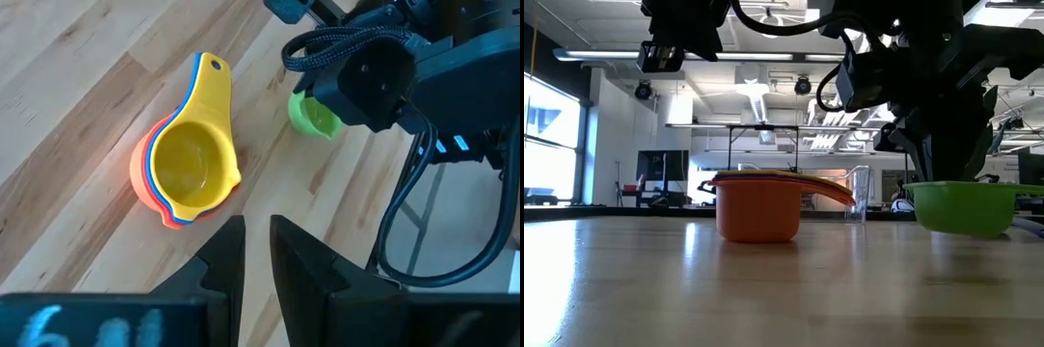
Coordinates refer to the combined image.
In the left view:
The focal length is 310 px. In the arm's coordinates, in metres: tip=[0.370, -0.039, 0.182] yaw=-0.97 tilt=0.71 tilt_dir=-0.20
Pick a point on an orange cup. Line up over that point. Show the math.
Orange cup: pixel (142, 178)
Going straight down, the gripper lands at: (128, 221)
Offset right in the picture ≈ -0.003 m
Offset up in the picture ≈ 0.032 m
Picture right, in the arm's axes = (cos(yaw), sin(yaw)) = (cos(-0.97), sin(-0.97)) = (0.565, -0.825)
Picture up, in the arm's axes = (-sin(yaw), cos(yaw)) = (0.825, 0.565)
Move = offset right · picture right + offset up · picture up = -0.003 · (0.565, -0.825) + 0.032 · (0.825, 0.565) = (0.025, 0.021) m
Target = tip + move = (0.370, -0.039) + (0.025, 0.021) = (0.395, -0.018) m
Length of the move = √(0.025² + 0.021²) = 0.033 m
Lined up to begin with (within 0.02 m)? 0.033 ≥ 0.02, so no
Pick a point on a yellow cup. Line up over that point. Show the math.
Yellow cup: pixel (195, 165)
Going straight down, the gripper lands at: (128, 221)
Offset right in the picture ≈ 0.050 m
Offset up in the picture ≈ 0.050 m
Picture right, in the arm's axes = (cos(yaw), sin(yaw)) = (cos(-0.97), sin(-0.97)) = (0.565, -0.825)
Picture up, in the arm's axes = (-sin(yaw), cos(yaw)) = (0.825, 0.565)
Move = offset right · picture right + offset up · picture up = 0.050 · (0.565, -0.825) + 0.050 · (0.825, 0.565) = (0.070, -0.013) m
Target = tip + move = (0.370, -0.039) + (0.070, -0.013) = (0.440, -0.052) m
Length of the move = √(0.070² + (-0.013)²) = 0.071 m
Lined up to begin with (within 0.02 m)? 0.071 ≥ 0.02, so no
